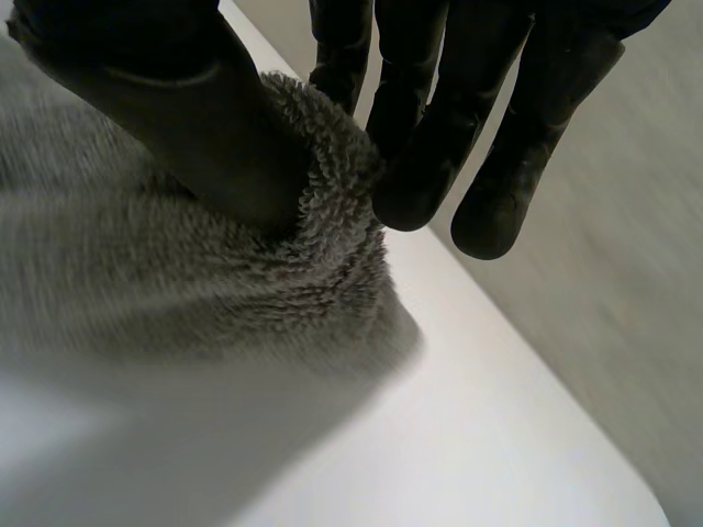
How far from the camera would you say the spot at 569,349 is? 60.1 centimetres
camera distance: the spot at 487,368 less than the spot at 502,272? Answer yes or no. yes
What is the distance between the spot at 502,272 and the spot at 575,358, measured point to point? 15.3 centimetres
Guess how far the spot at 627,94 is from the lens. 53.2 centimetres
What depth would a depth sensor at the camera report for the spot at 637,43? 52.1 centimetres
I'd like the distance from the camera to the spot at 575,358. 59.9 centimetres
